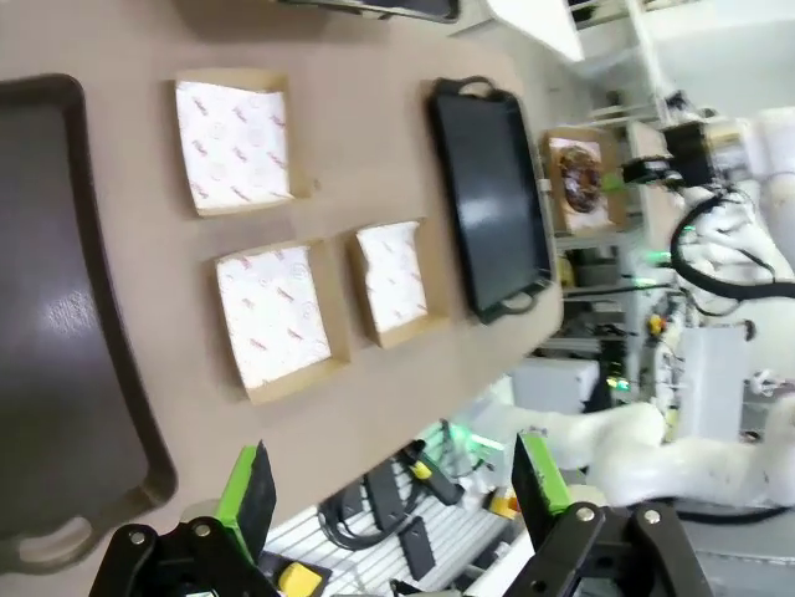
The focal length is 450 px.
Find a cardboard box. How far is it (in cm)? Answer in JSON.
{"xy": [282, 305], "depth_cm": 46.8}
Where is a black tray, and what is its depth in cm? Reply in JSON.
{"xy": [83, 453], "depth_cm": 31.2}
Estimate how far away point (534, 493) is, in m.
0.109
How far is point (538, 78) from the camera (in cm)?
274.7
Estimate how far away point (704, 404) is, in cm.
192.9
